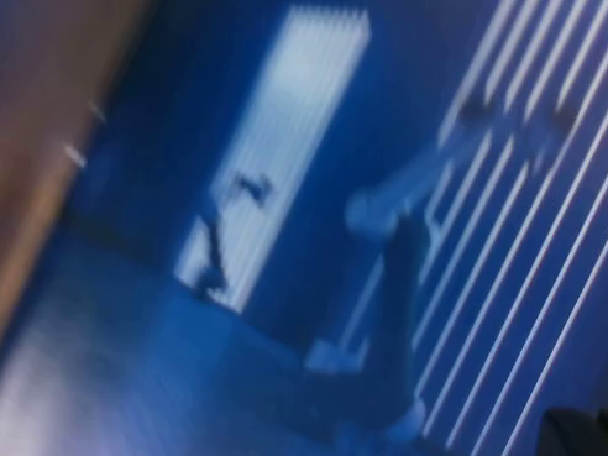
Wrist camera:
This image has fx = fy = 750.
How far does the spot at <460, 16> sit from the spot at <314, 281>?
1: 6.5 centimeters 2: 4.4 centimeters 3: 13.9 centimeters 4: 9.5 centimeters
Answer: 1
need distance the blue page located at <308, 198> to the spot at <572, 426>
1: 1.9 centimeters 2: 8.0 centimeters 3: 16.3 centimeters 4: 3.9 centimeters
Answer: 2
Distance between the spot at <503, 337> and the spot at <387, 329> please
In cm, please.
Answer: 2.4 centimeters
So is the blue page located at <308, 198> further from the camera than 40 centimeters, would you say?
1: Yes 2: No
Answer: 2
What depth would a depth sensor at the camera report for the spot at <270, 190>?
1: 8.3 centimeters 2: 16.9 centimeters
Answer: 2
